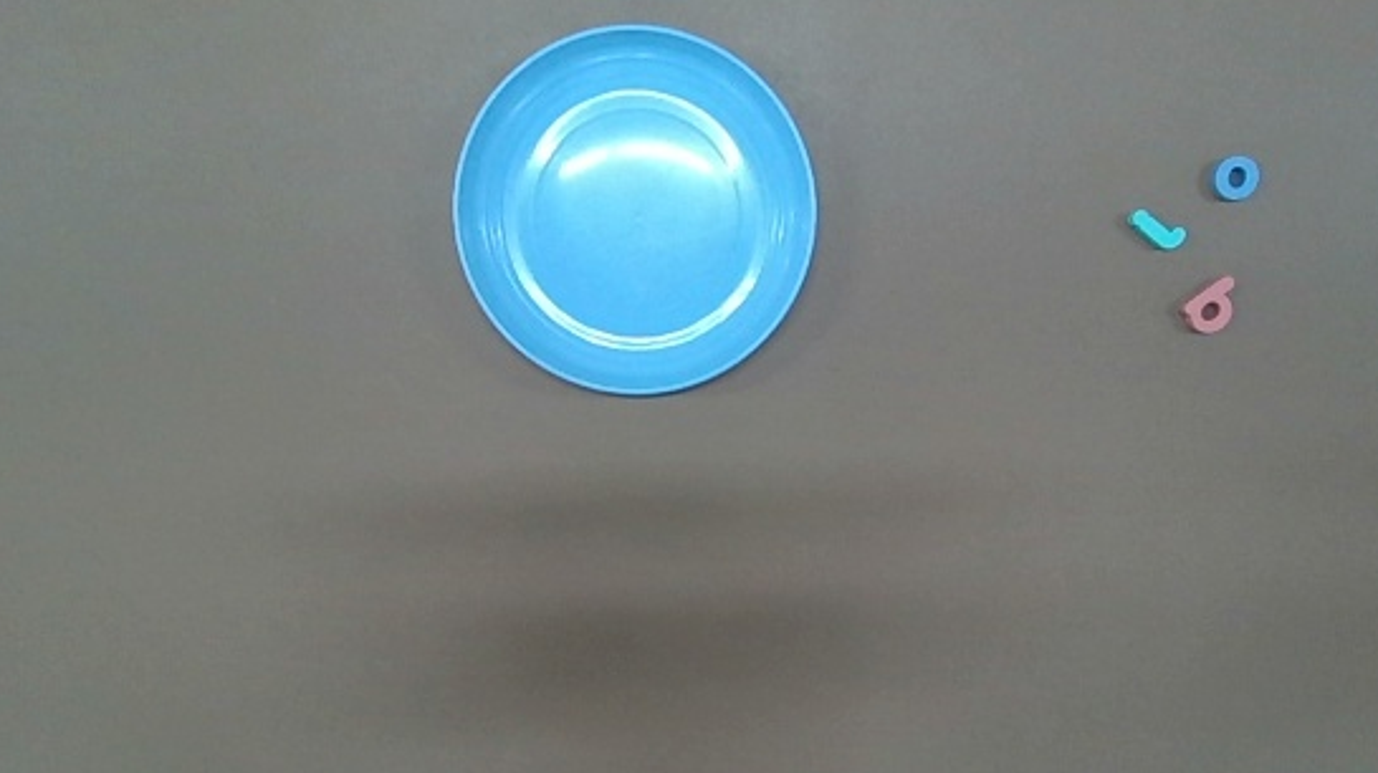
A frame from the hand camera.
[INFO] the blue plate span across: 19.9 centimeters
